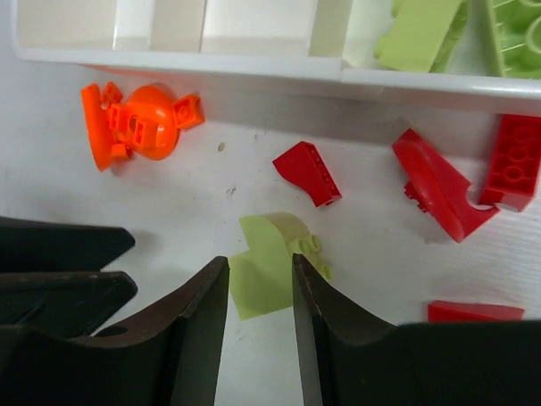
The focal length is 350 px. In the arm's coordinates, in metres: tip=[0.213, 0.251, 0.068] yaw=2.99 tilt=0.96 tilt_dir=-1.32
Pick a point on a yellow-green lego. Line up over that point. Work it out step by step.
Yellow-green lego: at (262, 271)
Spot straight below the gripper: (276, 258)
Offset right in the image ≈ -0.008 m
Offset up in the image ≈ -0.006 m
Image right, in the arm's axes = (cos(yaw), sin(yaw)) = (cos(2.99), sin(2.99)) = (-0.989, 0.151)
Image up, in the arm's axes = (-sin(yaw), cos(yaw)) = (-0.151, -0.989)
Move = offset right × image right + offset up × image up = -0.008 × (-0.989, 0.151) + (-0.006) × (-0.151, -0.989) = (0.009, 0.005) m
Goal = tip + move = (0.213, 0.251) + (0.009, 0.005) = (0.222, 0.256) m
Distance to move = √(0.009² + 0.005²) = 0.010 m
Lined up already (within 0.02 m)? 0.010 < 0.02, so yes
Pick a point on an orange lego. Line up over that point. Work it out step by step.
Orange lego: at (144, 125)
Spot straight below the gripper: (276, 258)
Offset right in the image ≈ -0.090 m
Offset up in the image ≈ 0.073 m
Image right, in the arm's axes = (cos(yaw), sin(yaw)) = (cos(2.99), sin(2.99)) = (-0.989, 0.151)
Image up, in the arm's axes = (-sin(yaw), cos(yaw)) = (-0.151, -0.989)
Move = offset right × image right + offset up × image up = -0.090 × (-0.989, 0.151) + 0.073 × (-0.151, -0.989) = (0.078, -0.086) m
Goal = tip + move = (0.213, 0.251) + (0.078, -0.086) = (0.291, 0.165) m
Distance to move = √(0.078² + (-0.086)²) = 0.116 m
Lined up already (within 0.02 m)? 0.116 ≥ 0.02, so no
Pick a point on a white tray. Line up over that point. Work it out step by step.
White tray: at (291, 46)
Spot straight below the gripper: (276, 258)
Offset right in the image ≈ -0.002 m
Offset up in the image ≈ 0.106 m
Image right, in the arm's axes = (cos(yaw), sin(yaw)) = (cos(2.99), sin(2.99)) = (-0.989, 0.151)
Image up, in the arm's axes = (-sin(yaw), cos(yaw)) = (-0.151, -0.989)
Move = offset right × image right + offset up × image up = -0.002 × (-0.989, 0.151) + 0.106 × (-0.151, -0.989) = (-0.014, -0.105) m
Goal = tip + move = (0.213, 0.251) + (-0.014, -0.105) = (0.199, 0.146) m
Distance to move = √((-0.014)² + (-0.105)²) = 0.106 m
Lined up already (within 0.02 m)? 0.106 ≥ 0.02, so no
